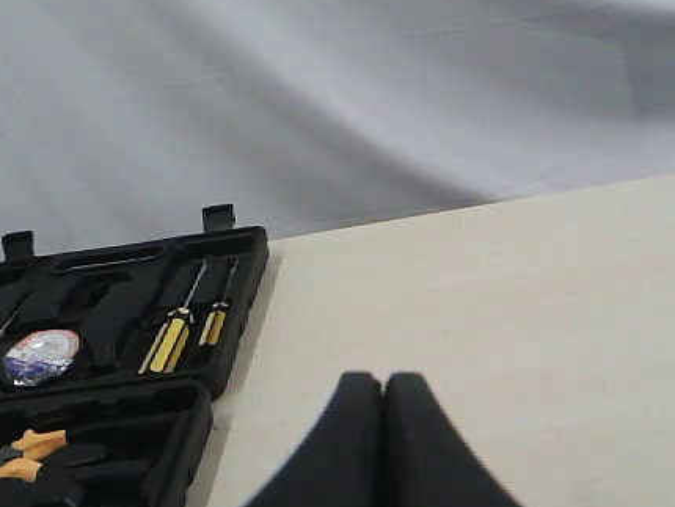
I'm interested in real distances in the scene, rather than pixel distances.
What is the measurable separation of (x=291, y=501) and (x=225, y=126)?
922 millimetres

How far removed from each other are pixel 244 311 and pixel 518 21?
0.484 meters

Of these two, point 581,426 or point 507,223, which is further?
point 507,223

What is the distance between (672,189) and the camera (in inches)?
25.80

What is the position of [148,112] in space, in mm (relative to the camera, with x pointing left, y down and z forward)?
(239, -179, 987)

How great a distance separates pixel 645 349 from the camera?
0.470 m

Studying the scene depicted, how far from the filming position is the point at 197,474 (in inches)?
17.64

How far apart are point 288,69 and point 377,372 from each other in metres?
0.520

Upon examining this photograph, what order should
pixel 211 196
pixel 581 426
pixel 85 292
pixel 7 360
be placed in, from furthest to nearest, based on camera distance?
1. pixel 211 196
2. pixel 85 292
3. pixel 7 360
4. pixel 581 426

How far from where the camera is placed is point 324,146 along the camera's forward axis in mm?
958

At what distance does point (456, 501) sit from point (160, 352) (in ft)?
1.574

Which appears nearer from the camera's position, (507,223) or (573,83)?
(507,223)

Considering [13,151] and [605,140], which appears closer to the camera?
[605,140]

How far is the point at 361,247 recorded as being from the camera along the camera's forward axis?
0.672 meters

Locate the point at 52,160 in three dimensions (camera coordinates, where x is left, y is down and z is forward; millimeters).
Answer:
(379, -124, 1048)

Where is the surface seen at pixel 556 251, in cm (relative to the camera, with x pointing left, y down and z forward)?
(-17.0, -0.1, 59.7)

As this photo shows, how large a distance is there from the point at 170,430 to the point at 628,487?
25.0 cm

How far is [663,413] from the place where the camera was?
418 millimetres

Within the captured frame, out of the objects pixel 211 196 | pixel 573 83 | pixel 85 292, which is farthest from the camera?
pixel 211 196

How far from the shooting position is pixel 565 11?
83.7 cm

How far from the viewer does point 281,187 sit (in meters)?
0.997

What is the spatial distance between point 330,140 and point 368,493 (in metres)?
0.885

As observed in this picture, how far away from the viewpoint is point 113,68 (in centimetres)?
96.8
